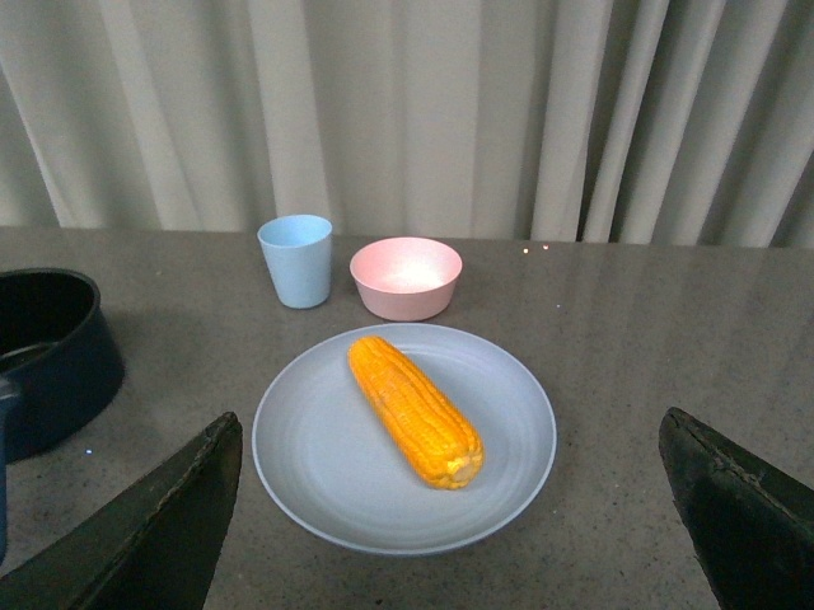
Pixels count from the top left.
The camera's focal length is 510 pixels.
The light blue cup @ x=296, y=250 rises 0.082 m from the table.
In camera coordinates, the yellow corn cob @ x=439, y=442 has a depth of 0.337 m.
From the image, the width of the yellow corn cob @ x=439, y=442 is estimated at 0.047 m.
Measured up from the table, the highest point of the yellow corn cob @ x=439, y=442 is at 0.054 m.
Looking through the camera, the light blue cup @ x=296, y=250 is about 0.511 m away.
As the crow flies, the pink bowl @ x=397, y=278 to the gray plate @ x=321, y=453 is 0.267 m.
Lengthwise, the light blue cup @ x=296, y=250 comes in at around 0.104 m.
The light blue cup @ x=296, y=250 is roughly 0.065 m across.
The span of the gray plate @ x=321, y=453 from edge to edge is 0.220 m.
